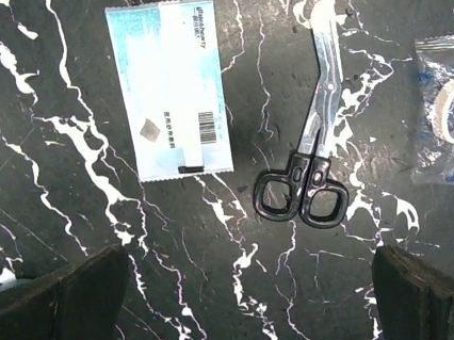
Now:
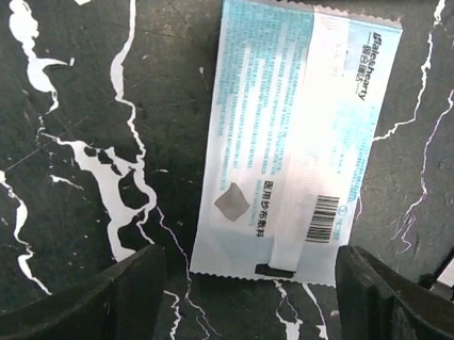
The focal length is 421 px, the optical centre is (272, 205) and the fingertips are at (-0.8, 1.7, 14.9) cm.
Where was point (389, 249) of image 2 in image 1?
[260, 139]
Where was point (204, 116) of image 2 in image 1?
[118, 83]
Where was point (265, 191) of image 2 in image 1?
[166, 118]
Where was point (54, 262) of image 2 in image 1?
[61, 195]
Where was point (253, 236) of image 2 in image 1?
[169, 148]
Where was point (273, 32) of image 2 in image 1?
[138, 24]
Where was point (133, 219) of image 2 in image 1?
[98, 156]
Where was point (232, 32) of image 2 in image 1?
[116, 30]
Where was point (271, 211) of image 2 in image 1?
[174, 130]
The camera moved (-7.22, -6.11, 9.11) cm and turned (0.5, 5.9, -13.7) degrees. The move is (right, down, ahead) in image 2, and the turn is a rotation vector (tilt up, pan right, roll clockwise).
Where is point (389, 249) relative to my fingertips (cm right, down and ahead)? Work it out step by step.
Match in image 1: (260, 139)
Lens distortion: small
Without the rotation = (260, 139) rotated by (-0.5, -5.9, 13.7) degrees = (232, 136)
Shift in x = 232 - 389 = -157 px
Pixels from centre = 232 - 272 = -40 px
Depth = (focal length * move right - pixels from centre * move ahead) / shift = (421 * (-7.22) - (-40) * 9.11) / (-157) = (-3039.62 - (-364.4)) / (-157) = -2675.22 / (-157) = 17.0 cm
Right of the camera = (x - centre x) * depth / focal length = (389 - 272) * 17.0 / 421 = 4.7 cm
Down from the camera = (y - centre y) * depth / focal length = (249 - 205) * 17.0 / 421 = 1.8 cm
From the fingertips = (right, down, depth) - fingertips = (4.7, 1.8, 17.0) - (-0.8, 1.7, 14.9) = (5.5, 0.1, 2.1) cm
Is that point where the fingertips would close? no
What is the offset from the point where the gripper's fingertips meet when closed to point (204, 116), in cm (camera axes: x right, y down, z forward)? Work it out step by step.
Match in image 1: (118, 83)
Lens distortion: small
Without the rotation = (118, 83) rotated by (-0.5, -5.9, 13.7) degrees = (103, 43)
Shift in x = 103 - 204 = -101 px
Pixels from centre = 103 - 272 = -169 px
Depth = (focal length * move right - pixels from centre * move ahead) / shift = (421 * (-7.22) - (-169) * 9.11) / (-101) = (-3039.62 - (-1539.59)) / (-101) = -1500.03 / (-101) = 14.9 cm
Right of the camera = (x - centre x) * depth / focal length = (204 - 272) * 14.9 / 421 = -2.4 cm
Down from the camera = (y - centre y) * depth / focal length = (116 - 205) * 14.9 / 421 = -3.1 cm
From the fingertips = (right, down, depth) - fingertips = (-2.4, -3.1, 14.9) - (-0.8, 1.7, 14.9) = (-1.6, -4.8, 0.0) cm
Is that point where the fingertips would close? no
